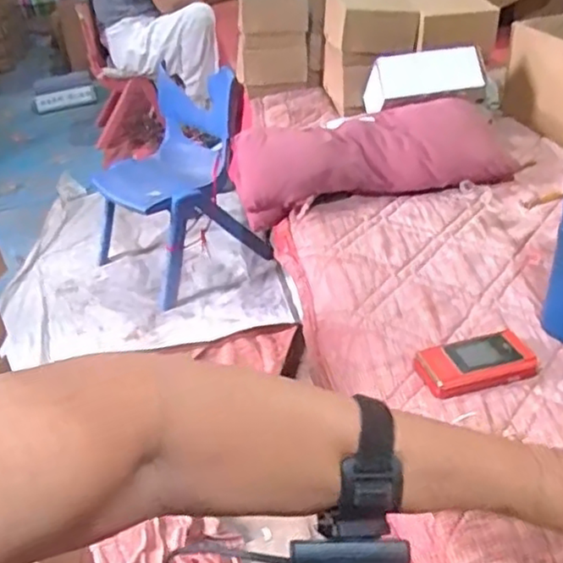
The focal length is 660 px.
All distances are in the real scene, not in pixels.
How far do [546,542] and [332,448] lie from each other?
22.5cm

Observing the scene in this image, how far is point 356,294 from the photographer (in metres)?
0.746

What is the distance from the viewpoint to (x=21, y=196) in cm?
200.7

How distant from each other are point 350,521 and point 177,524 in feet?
2.375

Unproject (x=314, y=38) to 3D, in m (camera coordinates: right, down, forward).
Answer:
(0.063, -0.468, 1.271)

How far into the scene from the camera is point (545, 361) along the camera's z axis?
63.4cm

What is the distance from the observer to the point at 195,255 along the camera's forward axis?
167.6 cm

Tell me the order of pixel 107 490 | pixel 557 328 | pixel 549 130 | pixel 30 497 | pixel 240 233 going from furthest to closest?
pixel 240 233 > pixel 549 130 > pixel 557 328 > pixel 107 490 > pixel 30 497

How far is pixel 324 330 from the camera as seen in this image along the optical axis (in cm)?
72.8

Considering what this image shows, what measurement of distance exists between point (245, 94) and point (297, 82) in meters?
0.138

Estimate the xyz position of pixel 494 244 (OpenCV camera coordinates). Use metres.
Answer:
(0.261, -0.046, 0.822)

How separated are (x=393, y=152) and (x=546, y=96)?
1.066ft

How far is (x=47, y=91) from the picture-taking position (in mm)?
2639

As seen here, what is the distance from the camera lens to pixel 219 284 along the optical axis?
5.378 feet

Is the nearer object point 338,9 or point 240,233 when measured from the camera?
point 338,9

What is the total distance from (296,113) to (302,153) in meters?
0.314

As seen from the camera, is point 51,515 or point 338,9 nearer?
point 51,515

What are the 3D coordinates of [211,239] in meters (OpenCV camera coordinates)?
(-0.183, -0.110, 1.703)

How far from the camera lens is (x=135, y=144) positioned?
7.494ft

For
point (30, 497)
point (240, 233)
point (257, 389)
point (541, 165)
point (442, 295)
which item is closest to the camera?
point (30, 497)

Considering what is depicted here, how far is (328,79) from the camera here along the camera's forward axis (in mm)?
1274

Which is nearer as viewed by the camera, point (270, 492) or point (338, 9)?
point (270, 492)

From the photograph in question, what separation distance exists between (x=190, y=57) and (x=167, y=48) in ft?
0.262
